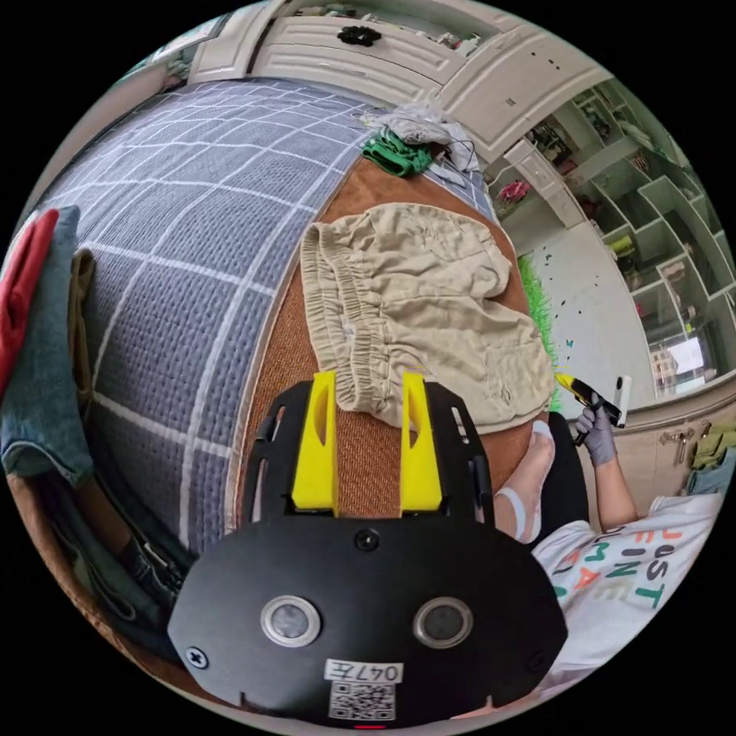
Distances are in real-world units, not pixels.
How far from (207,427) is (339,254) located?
44.3 centimetres

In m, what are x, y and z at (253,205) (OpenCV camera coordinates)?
(-0.313, -0.450, 0.420)

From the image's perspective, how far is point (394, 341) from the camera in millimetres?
432

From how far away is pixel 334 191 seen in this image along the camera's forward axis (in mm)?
549

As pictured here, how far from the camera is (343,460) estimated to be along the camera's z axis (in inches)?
14.70

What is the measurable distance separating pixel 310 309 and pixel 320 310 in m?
0.020

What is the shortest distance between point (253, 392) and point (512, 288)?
1107 millimetres

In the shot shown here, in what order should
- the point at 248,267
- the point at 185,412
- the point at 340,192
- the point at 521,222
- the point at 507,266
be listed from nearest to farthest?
the point at 185,412 → the point at 248,267 → the point at 340,192 → the point at 507,266 → the point at 521,222

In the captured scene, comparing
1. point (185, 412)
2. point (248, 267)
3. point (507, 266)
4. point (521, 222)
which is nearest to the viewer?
point (185, 412)

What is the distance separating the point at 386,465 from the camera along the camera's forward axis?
403 mm

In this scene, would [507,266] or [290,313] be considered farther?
[507,266]

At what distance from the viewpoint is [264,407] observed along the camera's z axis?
0.342m

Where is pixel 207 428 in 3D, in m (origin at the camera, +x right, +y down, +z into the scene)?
(-0.269, 0.090, 0.289)

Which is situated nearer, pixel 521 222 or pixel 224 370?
pixel 224 370

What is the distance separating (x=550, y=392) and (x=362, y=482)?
30.14 inches

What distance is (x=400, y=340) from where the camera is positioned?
1.446 ft

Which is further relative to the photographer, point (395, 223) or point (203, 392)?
point (395, 223)

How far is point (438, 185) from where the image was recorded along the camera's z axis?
84.7 centimetres

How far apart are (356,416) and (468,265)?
64.9cm

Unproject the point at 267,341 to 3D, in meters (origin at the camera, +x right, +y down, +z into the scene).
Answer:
(-0.189, -0.061, 0.370)

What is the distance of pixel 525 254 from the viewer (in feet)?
7.325

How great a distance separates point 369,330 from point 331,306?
0.294 ft

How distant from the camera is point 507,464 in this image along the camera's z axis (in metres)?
0.557
